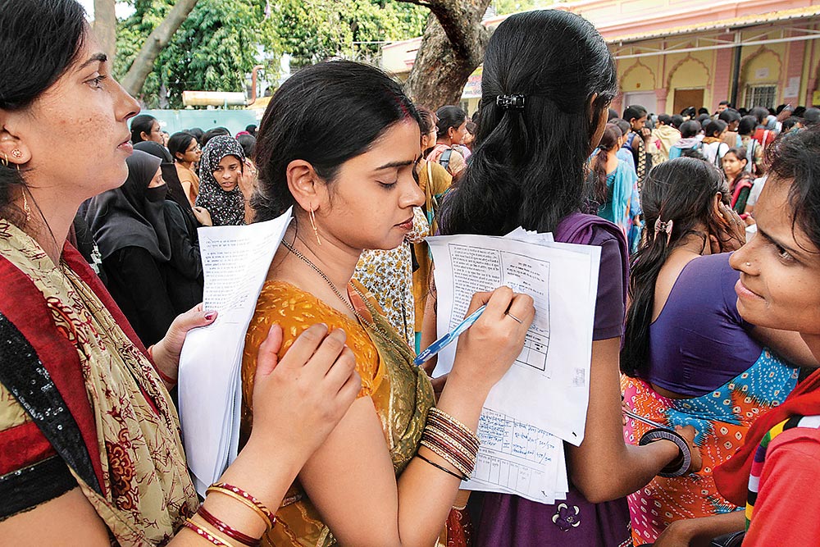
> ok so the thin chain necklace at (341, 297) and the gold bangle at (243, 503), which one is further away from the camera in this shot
The thin chain necklace
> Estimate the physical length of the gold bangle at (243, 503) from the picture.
6.5 cm
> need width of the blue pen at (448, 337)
1.0 cm
